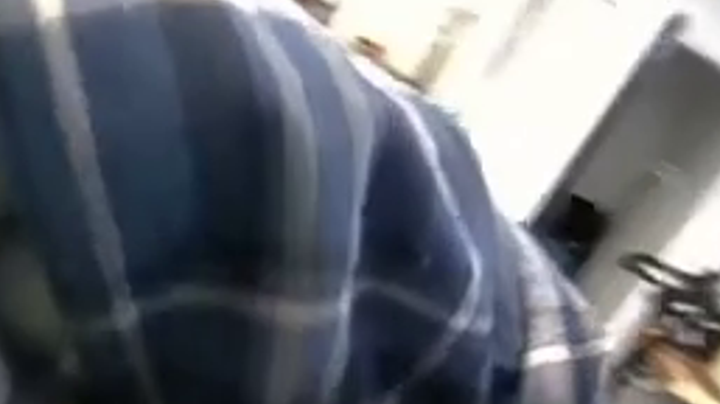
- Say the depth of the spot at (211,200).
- I'd estimate 0.079 m.
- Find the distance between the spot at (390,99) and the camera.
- Roughly 0.091 m from the viewpoint.
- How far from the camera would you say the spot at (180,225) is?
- Approximately 0.079 m.
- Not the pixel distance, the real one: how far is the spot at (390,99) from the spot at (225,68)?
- About 0.019 m, straight-line.
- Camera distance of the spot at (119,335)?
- Close to 0.078 m.
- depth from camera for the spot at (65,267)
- 0.076 m.
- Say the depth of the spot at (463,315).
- 0.094 m.
